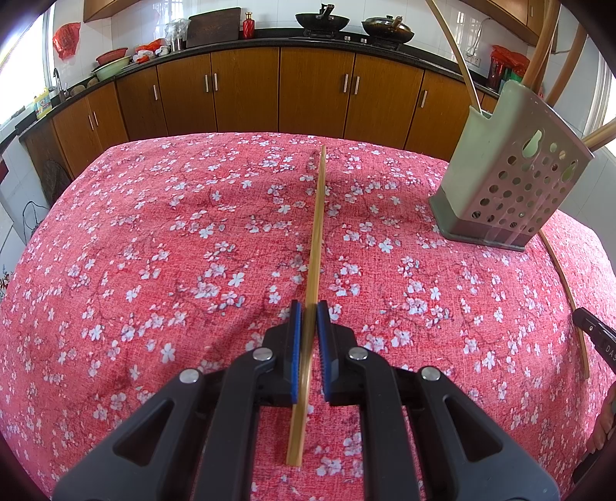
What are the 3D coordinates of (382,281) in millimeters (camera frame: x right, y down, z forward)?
(48, 19, 144)

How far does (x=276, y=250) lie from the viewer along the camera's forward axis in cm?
15.3

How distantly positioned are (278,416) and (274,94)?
133.0 cm

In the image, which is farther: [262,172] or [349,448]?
[262,172]

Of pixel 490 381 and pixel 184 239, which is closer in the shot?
pixel 490 381

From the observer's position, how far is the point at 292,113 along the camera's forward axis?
113.6cm

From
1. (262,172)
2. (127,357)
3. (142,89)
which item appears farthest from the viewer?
(142,89)

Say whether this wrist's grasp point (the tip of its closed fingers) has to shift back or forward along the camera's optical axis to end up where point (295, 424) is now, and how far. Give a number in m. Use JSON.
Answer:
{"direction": "back", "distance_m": 0.044}

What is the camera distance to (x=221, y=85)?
0.995 metres

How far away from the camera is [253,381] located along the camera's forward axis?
0.201ft

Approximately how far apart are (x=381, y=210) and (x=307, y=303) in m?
0.108

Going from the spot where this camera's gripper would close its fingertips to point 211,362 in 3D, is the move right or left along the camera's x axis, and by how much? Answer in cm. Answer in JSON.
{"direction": "left", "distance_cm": 4.8}

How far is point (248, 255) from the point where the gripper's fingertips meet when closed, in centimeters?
5.2

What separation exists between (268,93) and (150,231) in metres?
1.216

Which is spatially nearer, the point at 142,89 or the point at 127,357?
the point at 127,357

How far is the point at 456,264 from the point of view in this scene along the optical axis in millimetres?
155

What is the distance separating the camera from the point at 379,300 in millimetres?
135

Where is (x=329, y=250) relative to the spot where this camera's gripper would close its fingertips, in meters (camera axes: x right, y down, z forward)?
(0.015, -0.036, 0.026)

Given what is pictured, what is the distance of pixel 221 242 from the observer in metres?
0.153

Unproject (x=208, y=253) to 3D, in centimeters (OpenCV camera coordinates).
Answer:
(-6.4, 0.1, 14.6)

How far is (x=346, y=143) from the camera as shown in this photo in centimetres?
26.0

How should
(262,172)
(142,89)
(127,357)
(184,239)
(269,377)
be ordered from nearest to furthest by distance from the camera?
1. (269,377)
2. (127,357)
3. (184,239)
4. (262,172)
5. (142,89)

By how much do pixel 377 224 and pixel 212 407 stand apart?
16.1 cm

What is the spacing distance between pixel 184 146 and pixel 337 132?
1.157 m

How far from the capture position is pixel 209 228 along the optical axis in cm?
16.0

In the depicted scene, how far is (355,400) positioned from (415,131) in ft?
4.714

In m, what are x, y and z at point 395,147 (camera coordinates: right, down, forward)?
(0.524, -0.620, 1.239)
